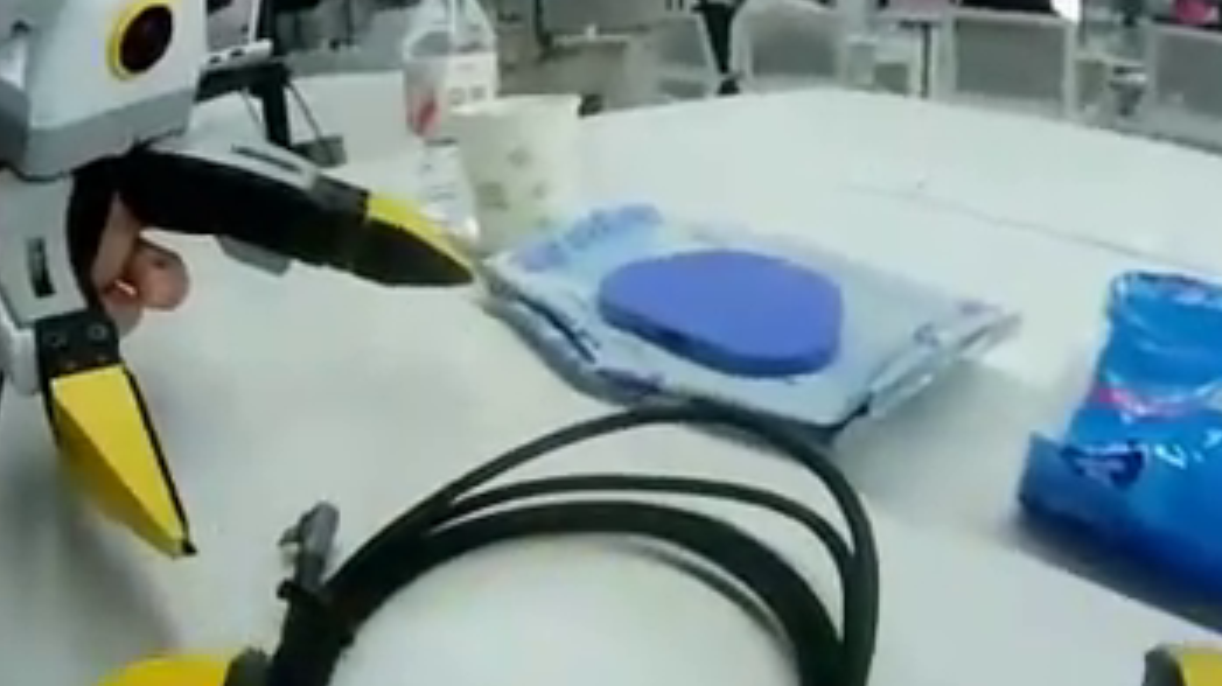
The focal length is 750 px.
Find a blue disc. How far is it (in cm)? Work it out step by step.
Pixel: (730, 309)
Edges: (599, 296), (839, 326)
Span in pixels = √((839 - 599)² + (326 - 296)²) = 242 px
Real span ≈ 9.8 cm
Depth = focal length × real span / span in pixels = 750 × 9.8 / 242 = 30.4 cm
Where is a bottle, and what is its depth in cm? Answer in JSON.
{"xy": [449, 47], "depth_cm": 39.5}
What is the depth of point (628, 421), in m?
0.226
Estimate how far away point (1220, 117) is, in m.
2.083
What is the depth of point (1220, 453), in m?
0.149
